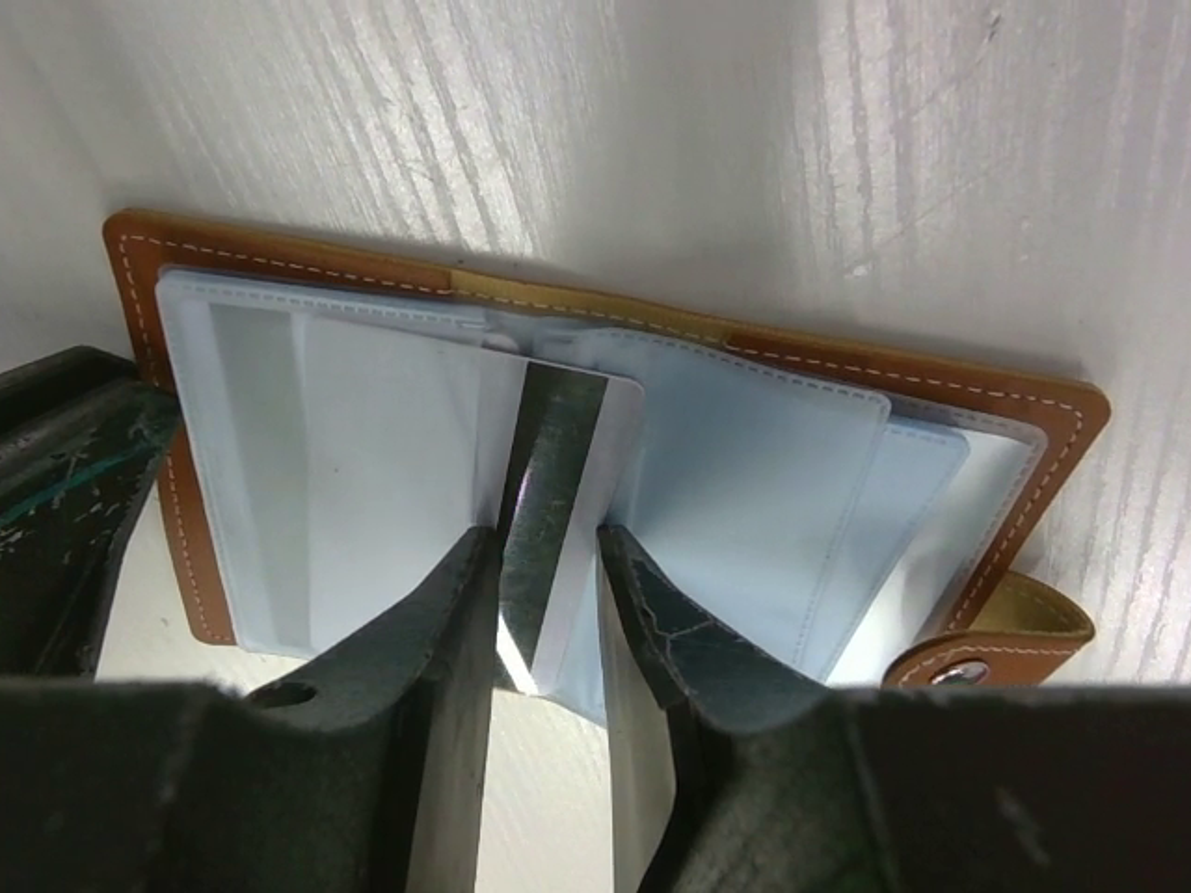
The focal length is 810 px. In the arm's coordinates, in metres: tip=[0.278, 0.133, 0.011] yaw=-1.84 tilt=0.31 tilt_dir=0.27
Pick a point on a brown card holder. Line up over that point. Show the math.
Brown card holder: pixel (810, 363)
Spot straight below the gripper: (547, 523)
Gap right in the picture ≈ 0.043 m
Gap up in the picture ≈ 0.037 m
Picture right, in the arm's axes = (cos(yaw), sin(yaw)) = (cos(-1.84), sin(-1.84)) = (-0.266, -0.964)
Picture up, in the arm's axes = (-sin(yaw), cos(yaw)) = (0.964, -0.266)
Move = gap right × picture right + gap up × picture up = 0.043 × (-0.266, -0.964) + 0.037 × (0.964, -0.266) = (0.024, -0.051) m
Target = tip + move = (0.278, 0.133) + (0.024, -0.051) = (0.302, 0.082) m
Length of the move = √(0.024² + (-0.051)²) = 0.056 m
Lined up before the move (within 0.02 m)? 0.056 ≥ 0.02, so no
